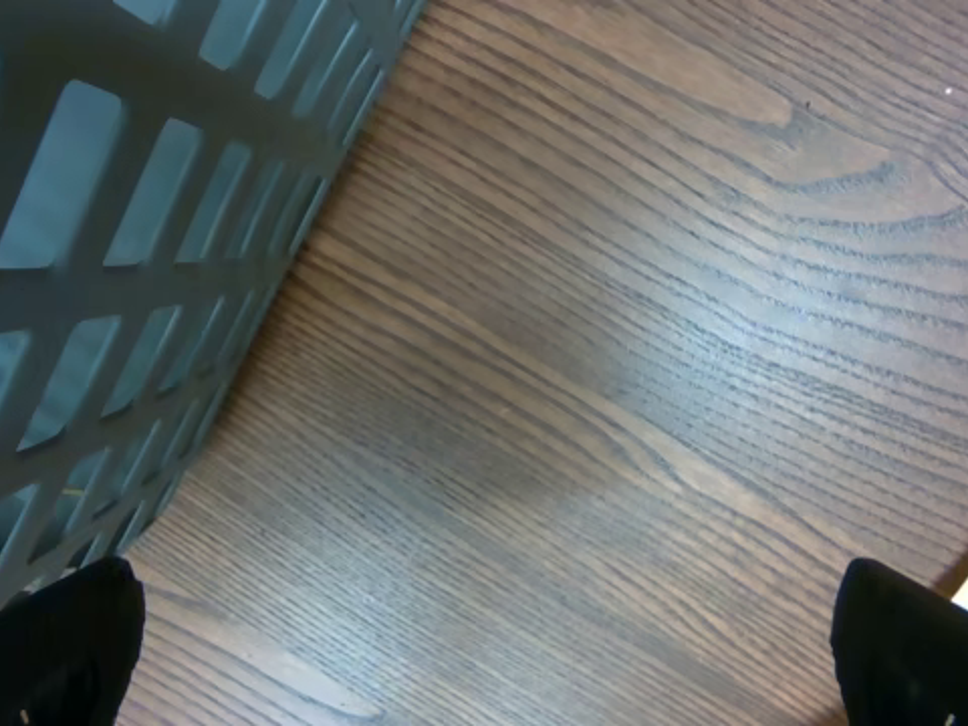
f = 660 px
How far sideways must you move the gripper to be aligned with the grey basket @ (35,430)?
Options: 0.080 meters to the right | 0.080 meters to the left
0.080 meters to the left

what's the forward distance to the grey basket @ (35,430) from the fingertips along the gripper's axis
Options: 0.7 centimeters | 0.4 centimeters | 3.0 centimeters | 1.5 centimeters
3.0 centimeters

